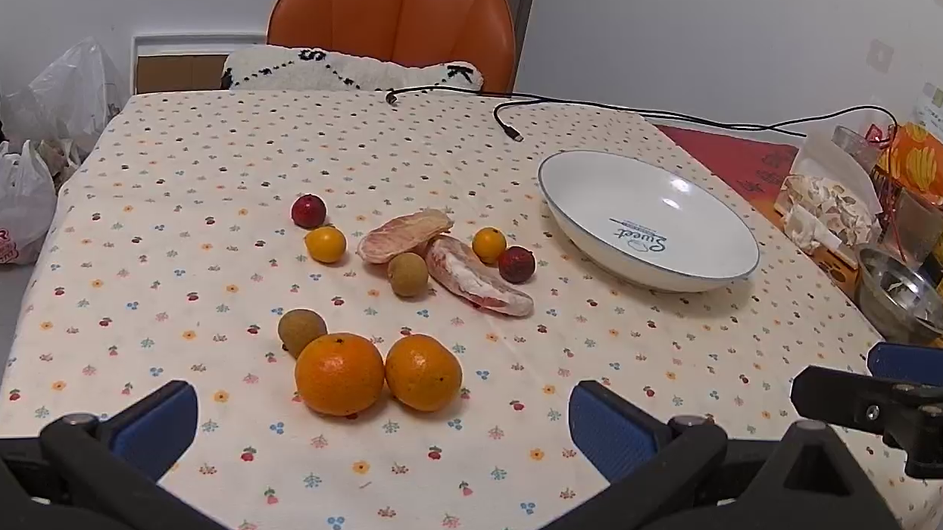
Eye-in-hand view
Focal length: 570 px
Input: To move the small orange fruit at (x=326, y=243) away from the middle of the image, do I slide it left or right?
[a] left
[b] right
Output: [a]
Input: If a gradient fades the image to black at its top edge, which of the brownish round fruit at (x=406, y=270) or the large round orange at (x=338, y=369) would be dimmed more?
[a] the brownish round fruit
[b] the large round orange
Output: [a]
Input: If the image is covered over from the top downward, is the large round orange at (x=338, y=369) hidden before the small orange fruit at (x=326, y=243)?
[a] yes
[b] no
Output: [b]
